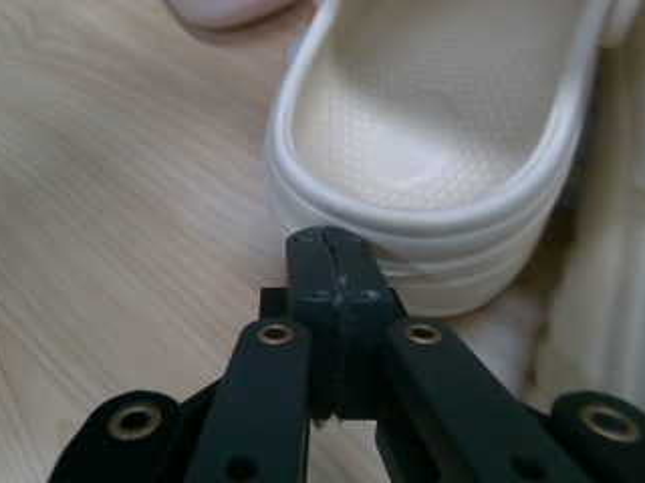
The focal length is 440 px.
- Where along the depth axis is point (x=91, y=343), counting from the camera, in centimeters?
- Somewhere near 15.9 cm.
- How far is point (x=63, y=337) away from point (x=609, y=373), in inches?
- About 7.3 in, straight-line.
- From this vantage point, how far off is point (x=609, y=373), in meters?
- I'd say 0.131 m.
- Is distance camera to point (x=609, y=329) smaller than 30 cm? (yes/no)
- yes
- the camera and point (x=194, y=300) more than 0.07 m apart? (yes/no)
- yes
